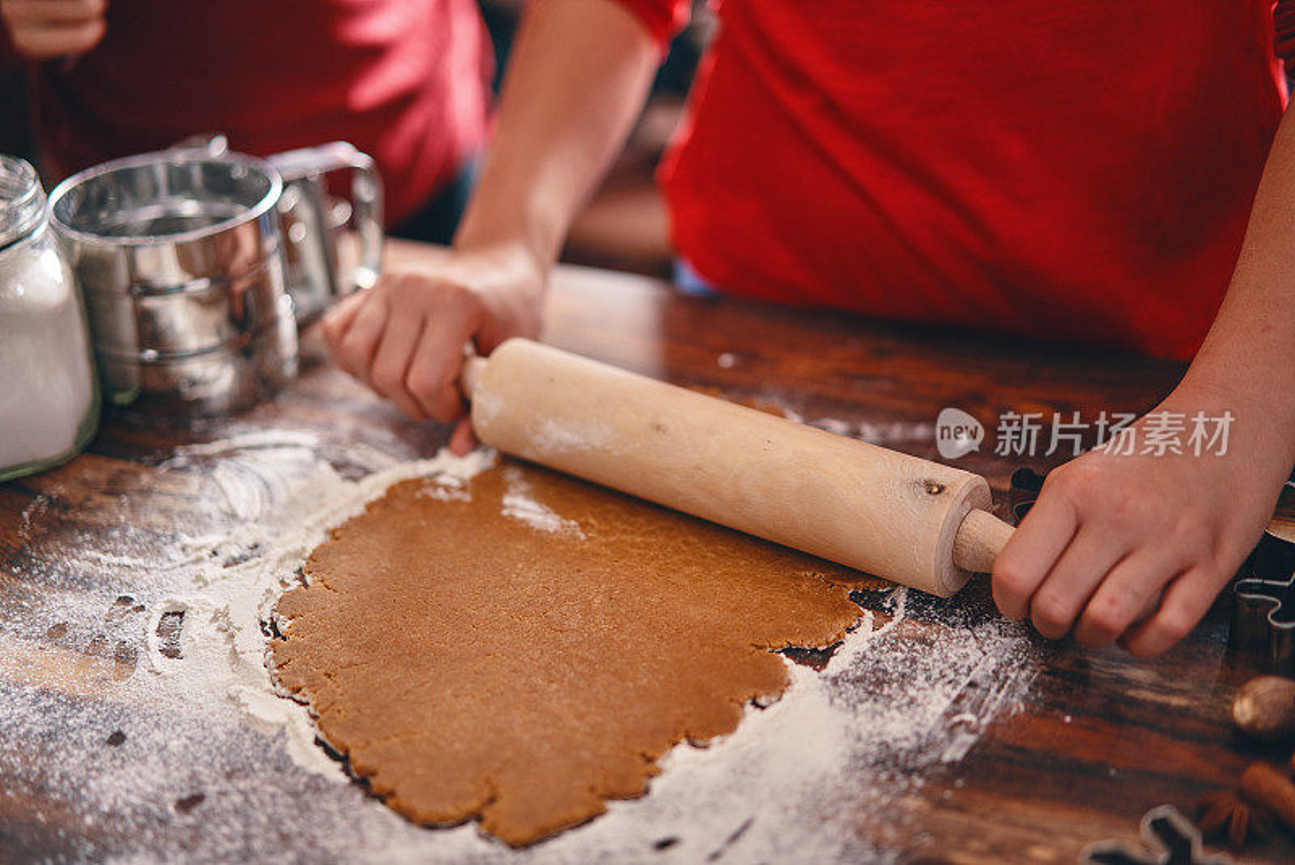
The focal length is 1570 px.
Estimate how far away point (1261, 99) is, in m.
0.721
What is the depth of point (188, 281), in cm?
74.4
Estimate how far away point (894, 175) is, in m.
0.797
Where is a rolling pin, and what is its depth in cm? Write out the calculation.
Location: (738, 465)
Endpoints: (467, 378), (1001, 548)
Size in pixels = sqrt((1001 - 467)^2 + (548 - 378)^2) = 560 px
True size: about 24.1 cm
Distance = focal length * true size / size in pixels = 1570 * 24.1 / 560 = 67.6 cm
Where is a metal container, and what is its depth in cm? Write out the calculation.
Location: (209, 266)
Endpoints: (89, 318), (381, 195)
Size in pixels = sqrt((381 - 89)^2 + (318 - 195)^2) = 317 px
True size: about 15.7 cm
Distance = focal length * true size / size in pixels = 1570 * 15.7 / 317 = 77.8 cm
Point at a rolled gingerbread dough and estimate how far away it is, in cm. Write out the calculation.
Location: (539, 642)
Endpoints: (277, 671), (855, 613)
Size in pixels = sqrt((855 - 277)^2 + (671 - 613)^2) = 581 px
True size: about 23.4 cm
Distance = focal length * true size / size in pixels = 1570 * 23.4 / 581 = 63.2 cm
